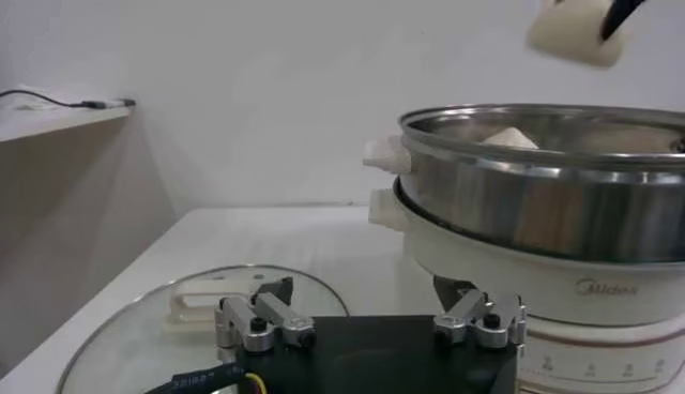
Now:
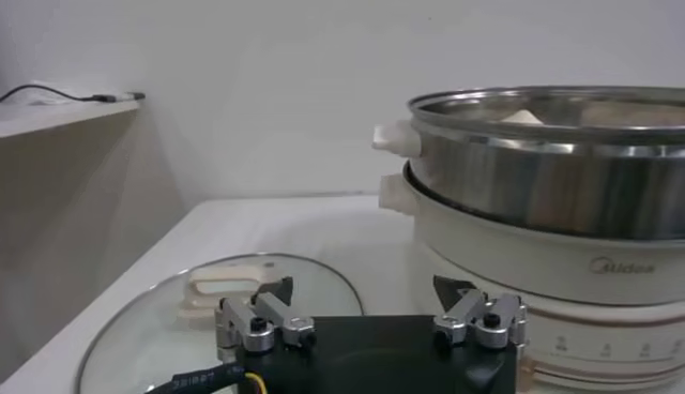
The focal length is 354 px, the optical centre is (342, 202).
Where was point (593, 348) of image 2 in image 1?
[578, 368]
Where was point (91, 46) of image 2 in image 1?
[82, 52]
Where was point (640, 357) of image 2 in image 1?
[623, 376]
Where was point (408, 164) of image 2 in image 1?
[398, 180]
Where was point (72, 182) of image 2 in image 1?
[58, 188]
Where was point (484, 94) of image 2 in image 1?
[474, 110]
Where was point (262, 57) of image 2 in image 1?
[255, 67]
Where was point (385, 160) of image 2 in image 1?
[376, 174]
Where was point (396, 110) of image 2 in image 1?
[388, 123]
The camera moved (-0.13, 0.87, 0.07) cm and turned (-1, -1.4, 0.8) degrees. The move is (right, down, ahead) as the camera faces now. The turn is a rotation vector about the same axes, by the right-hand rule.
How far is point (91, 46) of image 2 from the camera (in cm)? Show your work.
In image 1: (82, 52)
Lens distortion: small
Without the rotation = (82, 52) rotated by (1, 1.4, -0.8) degrees = (91, 51)
Parallax in y = 51 − 46 = 5 px, too small to triangulate
Depth ≈ 66.9 cm
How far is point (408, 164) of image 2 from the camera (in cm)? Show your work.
In image 1: (398, 180)
Lens distortion: small
Without the rotation = (398, 180) rotated by (1, 1.4, -0.8) degrees = (407, 173)
Parallax in y = 173 − 164 = 9 px, too small to triangulate
Depth ≈ 38.5 cm
